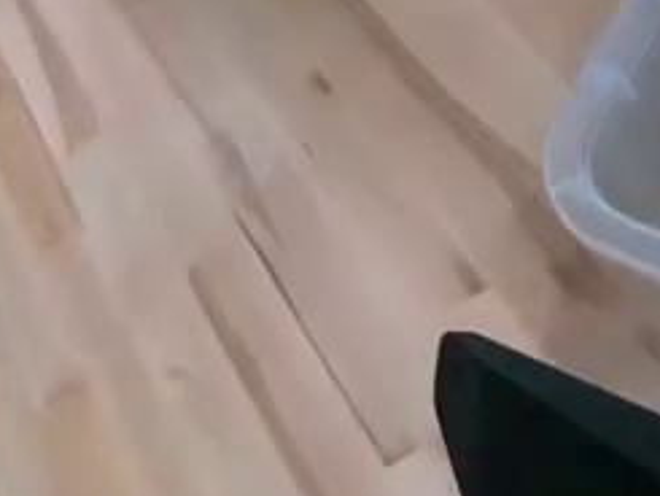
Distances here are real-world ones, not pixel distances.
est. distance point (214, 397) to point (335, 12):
9.3 in
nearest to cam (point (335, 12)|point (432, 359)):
point (432, 359)
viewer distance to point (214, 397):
19.1 in
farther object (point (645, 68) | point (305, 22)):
point (305, 22)
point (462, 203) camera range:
18.3 in
